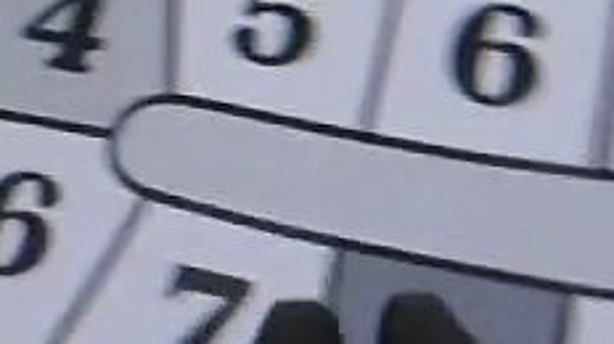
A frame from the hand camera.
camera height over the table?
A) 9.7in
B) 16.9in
A)
